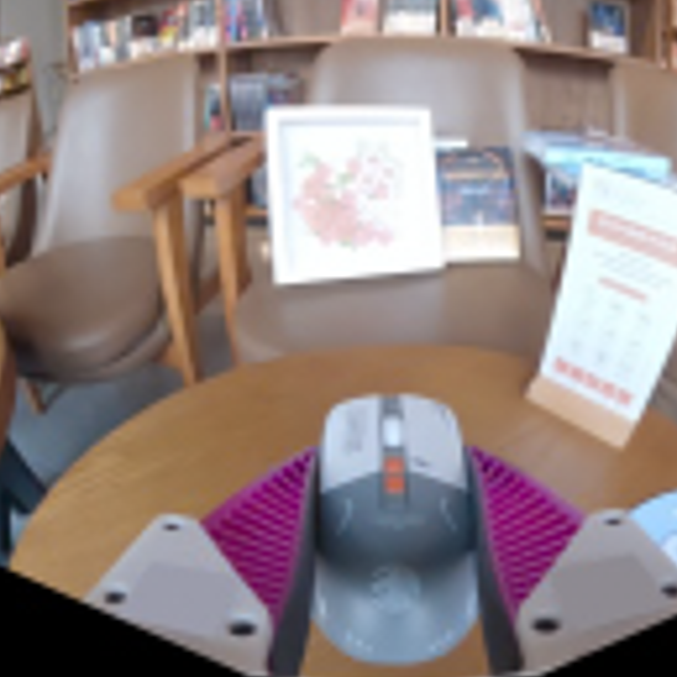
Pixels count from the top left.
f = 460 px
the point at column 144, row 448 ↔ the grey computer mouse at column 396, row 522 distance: 31 cm
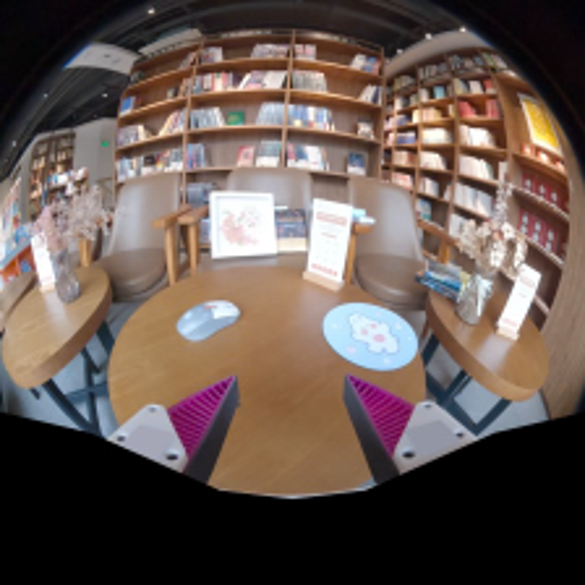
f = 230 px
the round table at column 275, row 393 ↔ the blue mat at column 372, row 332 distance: 23 cm
